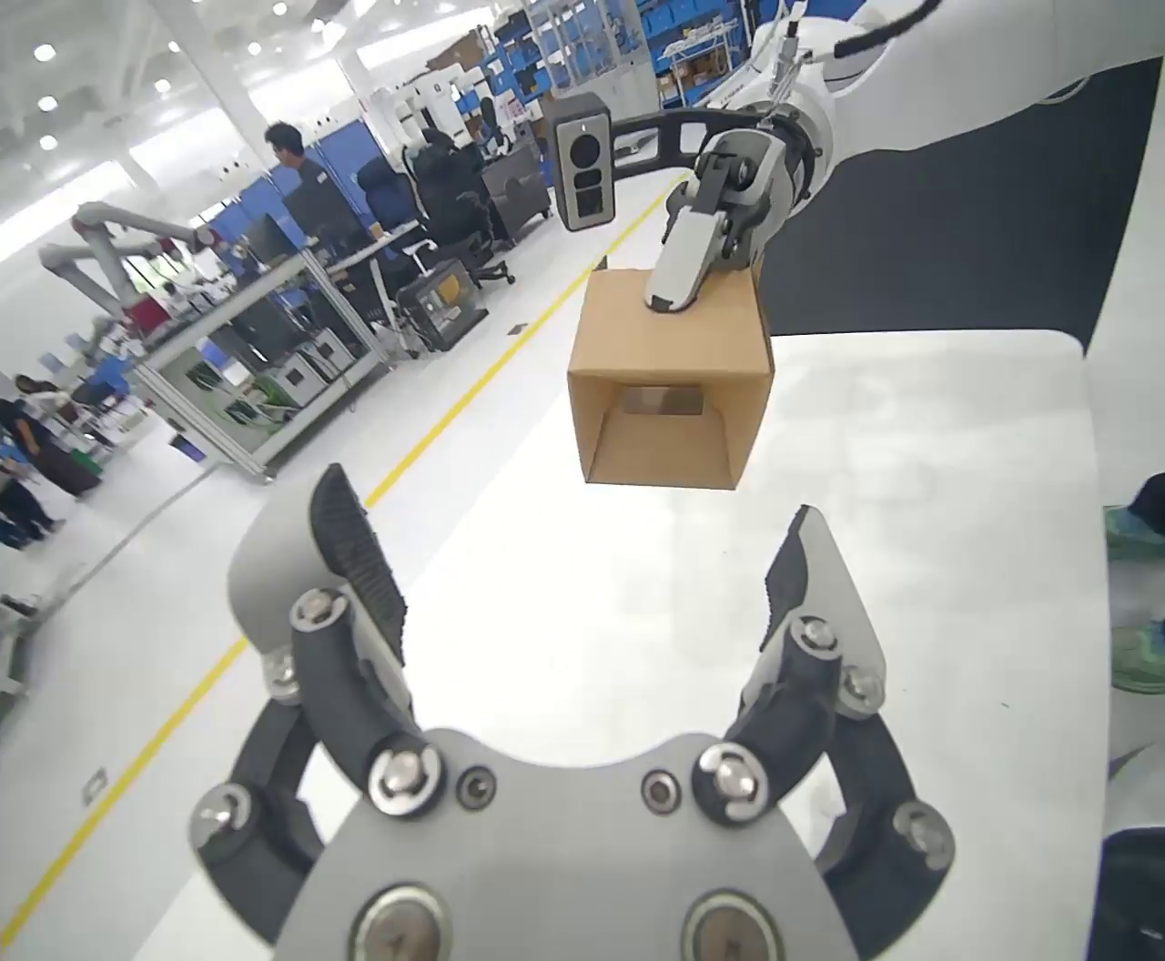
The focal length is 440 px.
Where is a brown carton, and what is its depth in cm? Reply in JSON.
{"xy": [661, 425], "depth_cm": 22.7}
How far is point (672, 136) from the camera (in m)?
0.243
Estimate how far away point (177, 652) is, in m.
1.812
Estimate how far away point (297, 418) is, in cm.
262.0
